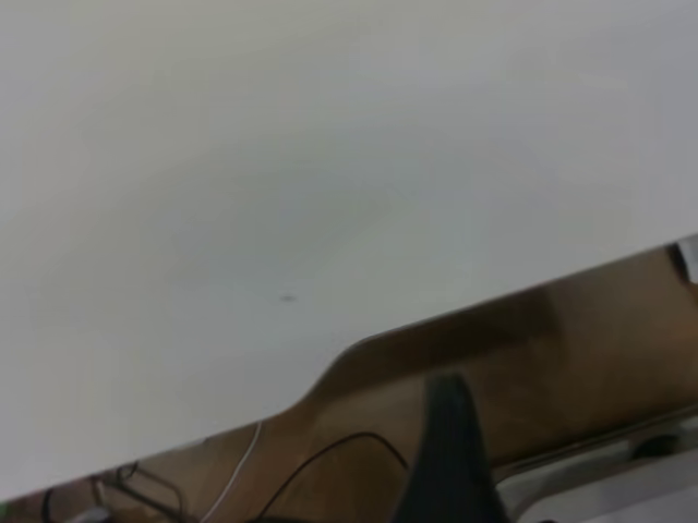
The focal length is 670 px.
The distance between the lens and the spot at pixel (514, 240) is 0.372 m.
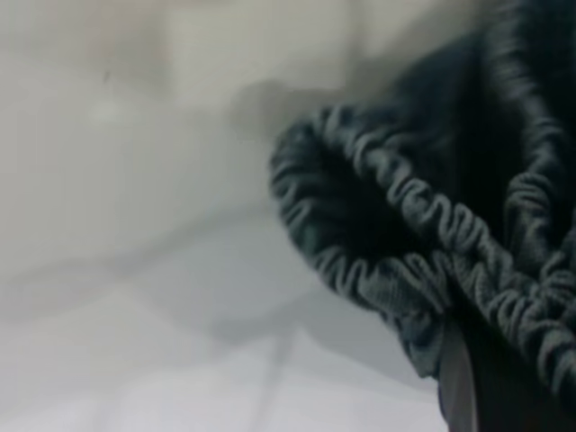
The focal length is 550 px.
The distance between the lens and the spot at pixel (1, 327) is 0.122 m.
